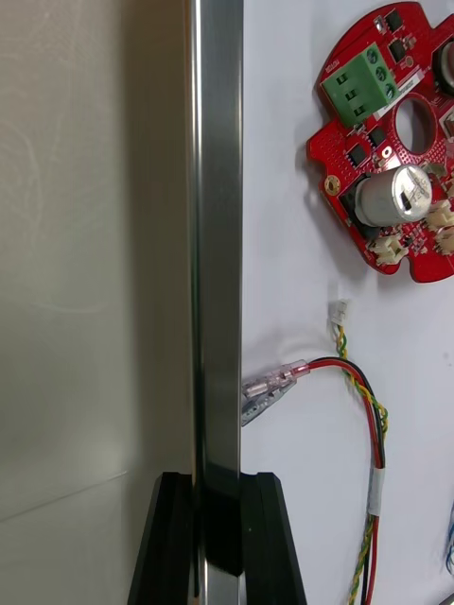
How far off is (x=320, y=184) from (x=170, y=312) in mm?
70

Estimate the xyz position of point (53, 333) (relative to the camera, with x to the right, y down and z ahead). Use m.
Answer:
(-0.045, 0.009, 0.102)

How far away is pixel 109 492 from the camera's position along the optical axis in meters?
0.118

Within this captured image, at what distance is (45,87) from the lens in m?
0.091

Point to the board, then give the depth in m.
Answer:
[392,142], 0.138 m

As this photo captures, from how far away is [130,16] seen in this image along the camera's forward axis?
97 mm

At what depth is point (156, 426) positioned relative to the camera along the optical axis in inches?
4.78

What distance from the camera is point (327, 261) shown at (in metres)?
0.142

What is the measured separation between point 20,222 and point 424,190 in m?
0.126

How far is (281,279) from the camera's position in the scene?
134 mm

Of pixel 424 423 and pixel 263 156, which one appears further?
pixel 424 423

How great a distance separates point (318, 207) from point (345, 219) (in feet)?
0.037

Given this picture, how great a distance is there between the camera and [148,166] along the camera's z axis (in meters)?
0.106

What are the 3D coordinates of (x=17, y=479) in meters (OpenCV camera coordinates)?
(-0.057, 0.050, 0.104)

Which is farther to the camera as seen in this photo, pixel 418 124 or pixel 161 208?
pixel 418 124

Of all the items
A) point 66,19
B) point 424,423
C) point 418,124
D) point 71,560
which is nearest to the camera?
point 66,19

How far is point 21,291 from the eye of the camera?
0.097m
